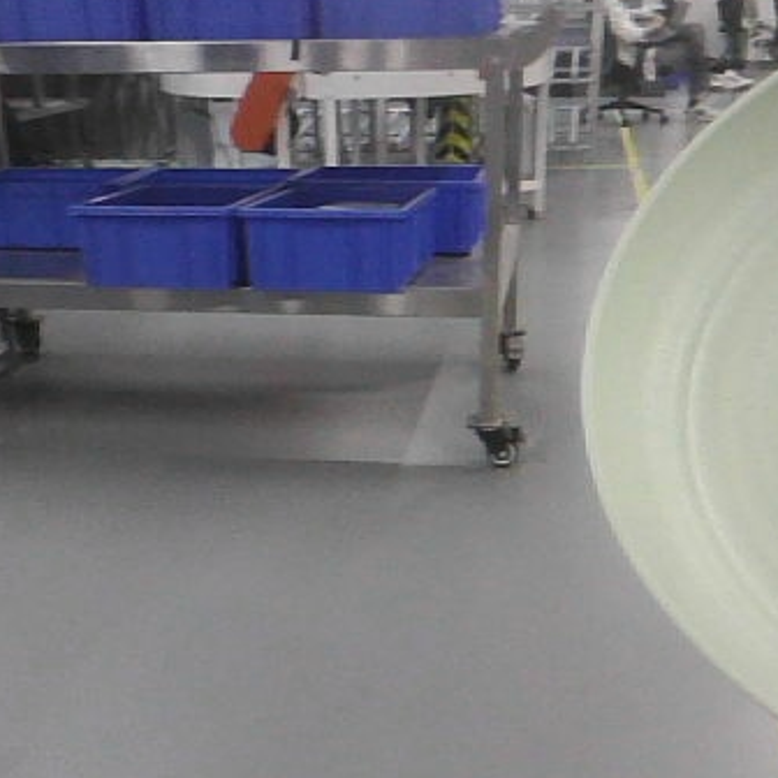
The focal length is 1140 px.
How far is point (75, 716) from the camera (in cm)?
171.4
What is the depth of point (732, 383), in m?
0.294
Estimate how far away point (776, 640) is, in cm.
25.3
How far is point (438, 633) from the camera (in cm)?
194.2
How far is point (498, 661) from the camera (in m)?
1.838
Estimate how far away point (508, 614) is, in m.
1.993
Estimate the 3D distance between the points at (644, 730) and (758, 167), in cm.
140.8
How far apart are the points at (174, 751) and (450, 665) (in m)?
0.462
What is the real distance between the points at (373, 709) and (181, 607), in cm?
46.8
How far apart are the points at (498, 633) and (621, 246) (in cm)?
164.8
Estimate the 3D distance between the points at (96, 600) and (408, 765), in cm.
76.7
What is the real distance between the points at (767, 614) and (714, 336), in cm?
8.3
